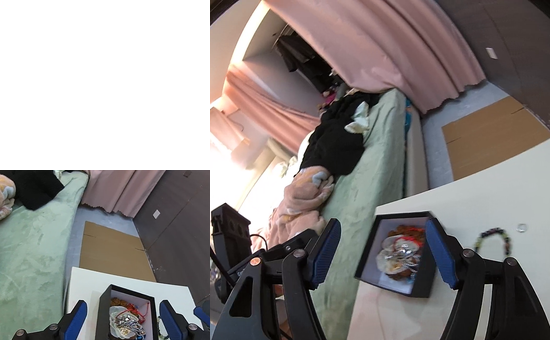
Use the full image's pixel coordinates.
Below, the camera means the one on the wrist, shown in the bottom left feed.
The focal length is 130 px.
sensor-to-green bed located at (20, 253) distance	0.250 m
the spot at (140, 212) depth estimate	1.590 m
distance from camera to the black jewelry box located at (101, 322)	0.190 m
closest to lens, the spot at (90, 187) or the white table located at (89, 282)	the white table located at (89, 282)
